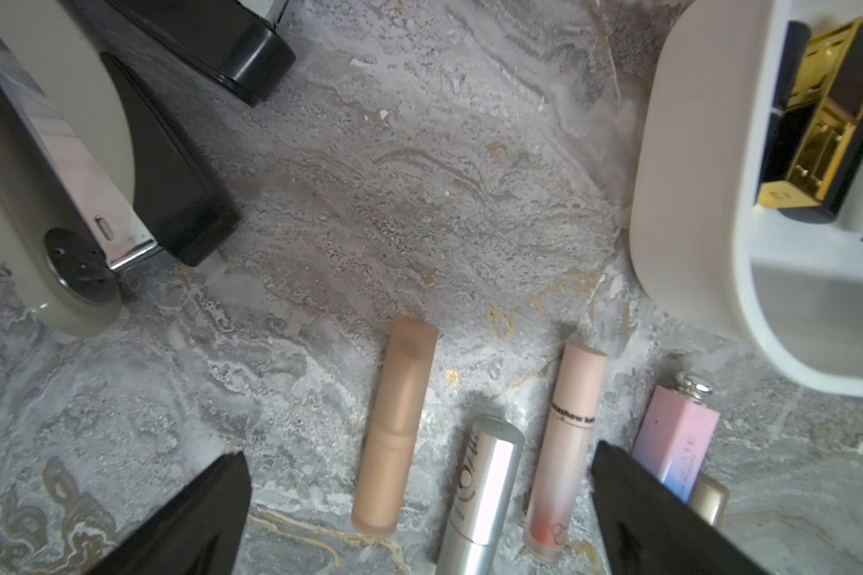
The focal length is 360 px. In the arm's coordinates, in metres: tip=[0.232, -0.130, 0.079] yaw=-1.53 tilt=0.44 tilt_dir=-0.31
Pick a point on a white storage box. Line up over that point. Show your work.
White storage box: pixel (836, 308)
Spot straight below the gripper: (398, 385)
Gap right in the image ≈ 0.236 m
Gap up in the image ≈ 0.020 m
Image right, in the arm's axes = (cos(yaw), sin(yaw)) = (cos(-1.53), sin(-1.53)) = (0.041, -0.999)
Image up, in the arm's axes = (-sin(yaw), cos(yaw)) = (0.999, 0.041)
Move = gap right · image right + gap up · image up = 0.236 · (0.041, -0.999) + 0.020 · (0.999, 0.041) = (0.030, -0.235) m
Target = tip + move = (0.232, -0.130) + (0.030, -0.235) = (0.262, -0.365) m
Distance to move = √(0.030² + (-0.235)²) = 0.237 m
Lined up to begin with (within 0.02 m)? 0.237 ≥ 0.02, so no
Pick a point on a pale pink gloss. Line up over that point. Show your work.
Pale pink gloss: pixel (678, 425)
Spot straight below the gripper: (398, 385)
Gap right in the image ≈ 0.128 m
Gap up in the image ≈ -0.024 m
Image right, in the arm's axes = (cos(yaw), sin(yaw)) = (cos(-1.53), sin(-1.53)) = (0.041, -0.999)
Image up, in the arm's axes = (-sin(yaw), cos(yaw)) = (0.999, 0.041)
Move = gap right · image right + gap up · image up = 0.128 · (0.041, -0.999) + (-0.024) · (0.999, 0.041) = (-0.019, -0.129) m
Target = tip + move = (0.232, -0.130) + (-0.019, -0.129) = (0.213, -0.259) m
Distance to move = √((-0.019)² + (-0.129)²) = 0.130 m
Lined up to begin with (within 0.02 m)? 0.130 ≥ 0.02, so no
